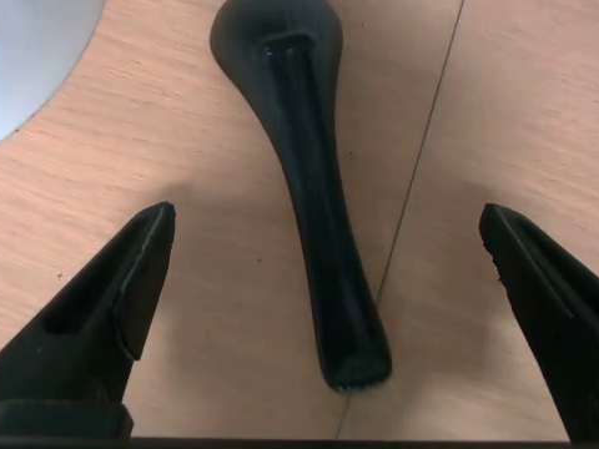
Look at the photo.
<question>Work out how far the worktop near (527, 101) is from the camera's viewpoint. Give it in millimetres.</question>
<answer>152mm</answer>
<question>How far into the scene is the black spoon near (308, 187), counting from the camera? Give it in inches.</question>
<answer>5.4in</answer>
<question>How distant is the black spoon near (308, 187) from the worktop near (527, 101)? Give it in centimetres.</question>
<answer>9.0cm</answer>
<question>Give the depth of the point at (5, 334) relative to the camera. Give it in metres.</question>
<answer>0.144m</answer>
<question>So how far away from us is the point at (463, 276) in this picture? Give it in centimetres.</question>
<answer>15.3cm</answer>
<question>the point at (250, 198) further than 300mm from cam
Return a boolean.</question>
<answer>false</answer>
